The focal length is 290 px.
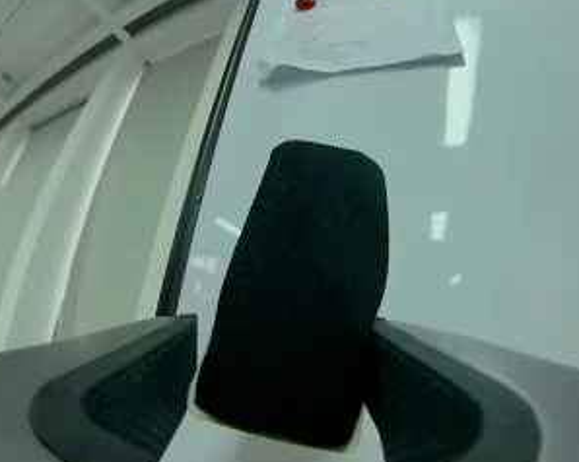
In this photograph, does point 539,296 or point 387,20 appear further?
point 387,20

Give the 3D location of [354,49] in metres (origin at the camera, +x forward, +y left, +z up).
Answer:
(0.242, -0.064, 0.171)

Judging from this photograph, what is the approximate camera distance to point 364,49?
0.775 ft

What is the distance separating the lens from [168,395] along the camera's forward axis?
88mm

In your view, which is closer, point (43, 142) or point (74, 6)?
point (74, 6)

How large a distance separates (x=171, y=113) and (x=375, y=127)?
1393 mm

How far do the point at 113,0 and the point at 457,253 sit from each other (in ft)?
7.270

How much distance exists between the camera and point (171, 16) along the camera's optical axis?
134.5cm

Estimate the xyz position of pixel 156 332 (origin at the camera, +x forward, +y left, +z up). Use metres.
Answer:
(0.089, 0.042, -0.034)

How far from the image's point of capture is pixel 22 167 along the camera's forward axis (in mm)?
2085

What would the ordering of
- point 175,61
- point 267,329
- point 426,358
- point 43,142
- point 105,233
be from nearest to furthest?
1. point 426,358
2. point 267,329
3. point 105,233
4. point 175,61
5. point 43,142

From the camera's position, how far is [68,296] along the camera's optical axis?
4.181 feet

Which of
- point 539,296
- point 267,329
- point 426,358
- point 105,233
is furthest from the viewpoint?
point 105,233

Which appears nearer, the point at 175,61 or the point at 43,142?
the point at 175,61

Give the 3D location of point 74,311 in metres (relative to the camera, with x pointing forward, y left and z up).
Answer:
(1.232, 1.010, -0.425)

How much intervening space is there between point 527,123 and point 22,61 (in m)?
3.442

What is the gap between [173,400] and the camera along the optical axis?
91 millimetres

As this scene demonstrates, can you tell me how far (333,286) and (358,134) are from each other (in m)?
0.144

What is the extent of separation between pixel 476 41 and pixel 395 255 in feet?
0.663

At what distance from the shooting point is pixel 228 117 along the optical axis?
276 mm

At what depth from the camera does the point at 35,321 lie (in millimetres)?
1223

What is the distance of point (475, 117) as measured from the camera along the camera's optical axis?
17.8cm

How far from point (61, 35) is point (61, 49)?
0.144 metres
